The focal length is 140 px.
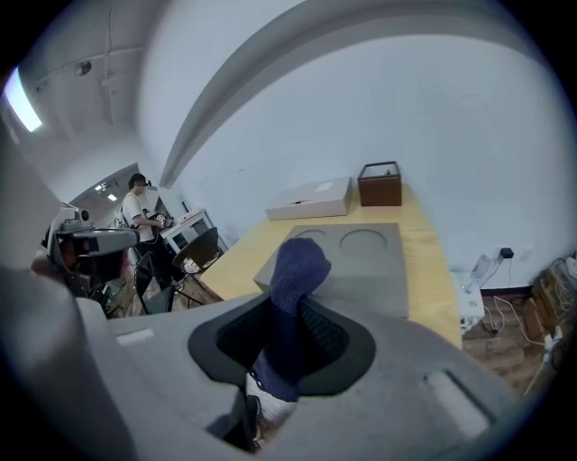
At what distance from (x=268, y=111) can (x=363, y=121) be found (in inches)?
17.32

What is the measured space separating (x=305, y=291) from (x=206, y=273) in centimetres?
42.9

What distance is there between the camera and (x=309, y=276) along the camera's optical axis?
0.328 feet

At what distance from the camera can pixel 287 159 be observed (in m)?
0.652

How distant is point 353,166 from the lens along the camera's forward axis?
1.664 ft

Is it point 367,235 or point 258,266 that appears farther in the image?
point 258,266

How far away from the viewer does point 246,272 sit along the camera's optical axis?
342mm

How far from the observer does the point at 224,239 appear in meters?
1.736

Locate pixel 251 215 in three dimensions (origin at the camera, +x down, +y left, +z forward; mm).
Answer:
(-105, 278, 1084)

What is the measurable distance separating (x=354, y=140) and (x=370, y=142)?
6.0 centimetres

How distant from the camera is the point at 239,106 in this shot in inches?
22.95

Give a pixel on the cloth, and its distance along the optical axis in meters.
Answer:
[298,271], 0.099 meters

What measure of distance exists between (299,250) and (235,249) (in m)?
0.416

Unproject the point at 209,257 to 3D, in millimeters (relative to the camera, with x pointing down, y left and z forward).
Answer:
(261, 701, 1139)

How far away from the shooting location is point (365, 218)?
1.155ft

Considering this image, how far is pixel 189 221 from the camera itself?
4.677ft

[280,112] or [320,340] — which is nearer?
[320,340]

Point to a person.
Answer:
(138,212)

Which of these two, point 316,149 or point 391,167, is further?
point 316,149
